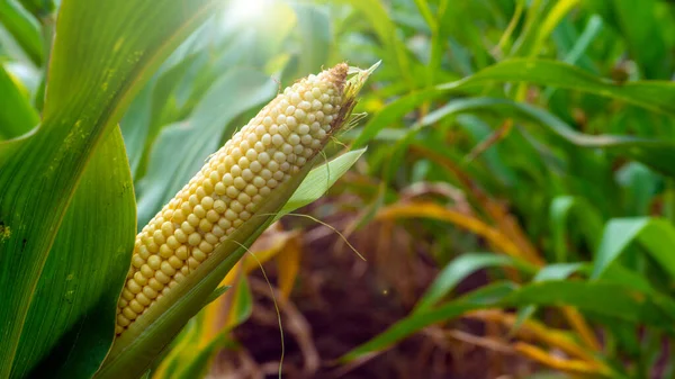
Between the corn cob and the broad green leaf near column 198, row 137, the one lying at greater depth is the broad green leaf.
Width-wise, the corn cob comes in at 4cm.
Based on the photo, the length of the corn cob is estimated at 19cm.
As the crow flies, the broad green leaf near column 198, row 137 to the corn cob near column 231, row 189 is 23cm.
